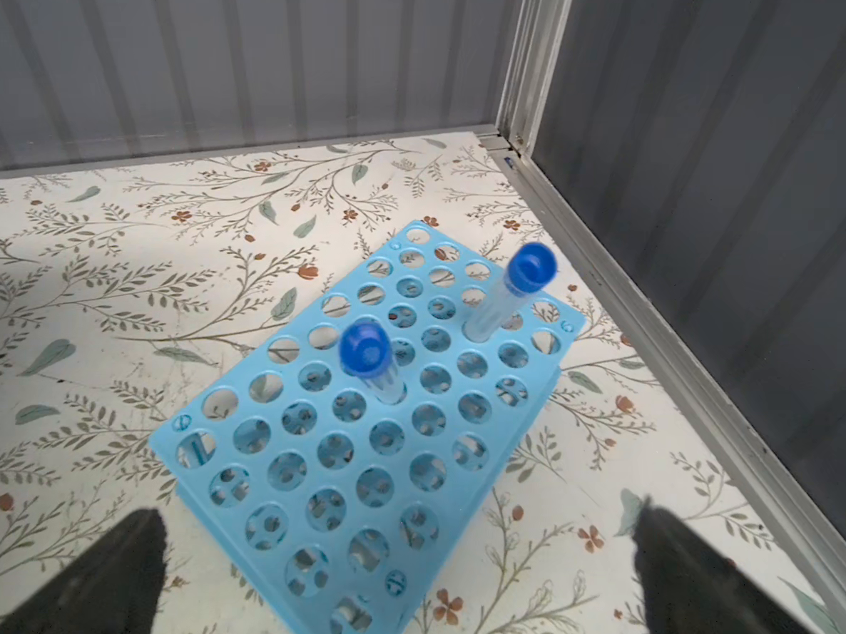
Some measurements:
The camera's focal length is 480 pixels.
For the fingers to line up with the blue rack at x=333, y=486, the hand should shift 2.7 centimetres left.
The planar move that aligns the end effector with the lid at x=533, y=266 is 5.0 centimetres right and 0.8 centimetres up.
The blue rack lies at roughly 20.6 centimetres from the camera.
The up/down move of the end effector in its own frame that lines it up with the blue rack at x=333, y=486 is 8.7 centimetres down.
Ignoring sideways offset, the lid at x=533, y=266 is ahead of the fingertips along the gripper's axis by 9.2 centimetres.
